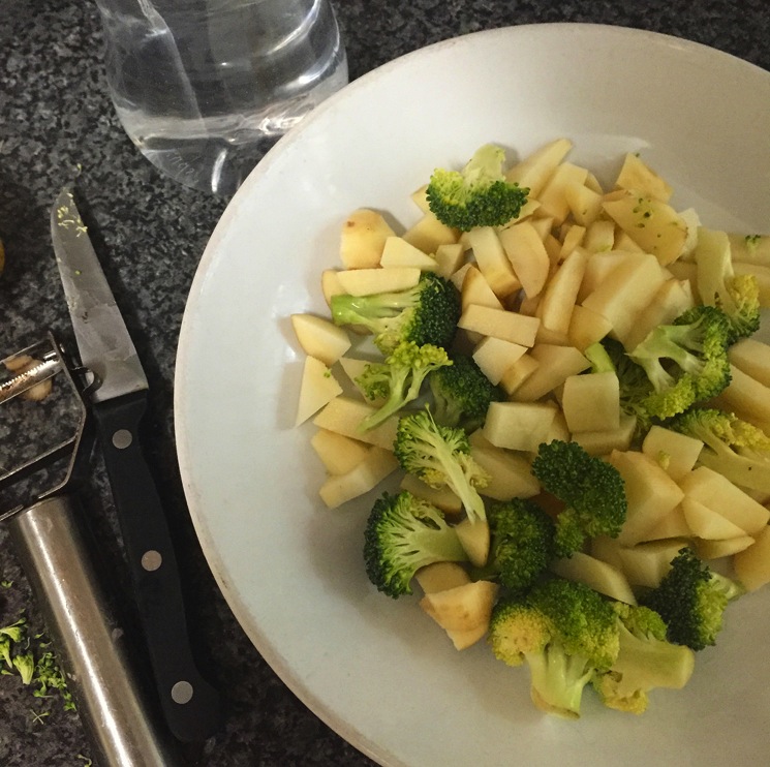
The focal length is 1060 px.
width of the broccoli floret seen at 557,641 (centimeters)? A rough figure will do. about 4 cm
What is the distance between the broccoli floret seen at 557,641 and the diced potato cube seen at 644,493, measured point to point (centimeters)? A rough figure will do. about 6 cm
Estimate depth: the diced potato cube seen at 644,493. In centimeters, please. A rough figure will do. about 35 cm
